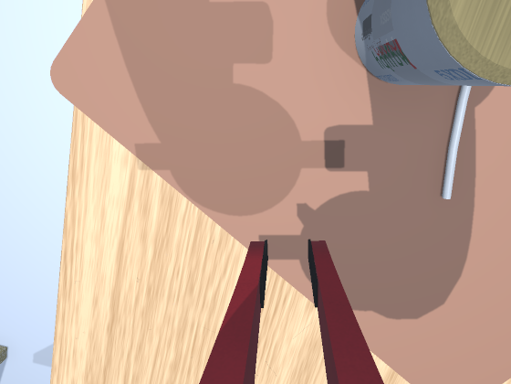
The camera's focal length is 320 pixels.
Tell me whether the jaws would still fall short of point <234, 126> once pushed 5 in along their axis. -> no
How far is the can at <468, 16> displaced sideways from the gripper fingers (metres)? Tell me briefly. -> Measured left/right from the fingertips, the can at <468, 16> sits 0.051 m right.
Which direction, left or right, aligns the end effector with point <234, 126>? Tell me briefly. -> Relative to my fingers, point <234, 126> is on my left.
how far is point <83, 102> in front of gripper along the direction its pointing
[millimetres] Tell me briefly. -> In the gripper's forward direction, the gap from the tips to point <83, 102> measures 107 mm.
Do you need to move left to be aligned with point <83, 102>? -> yes
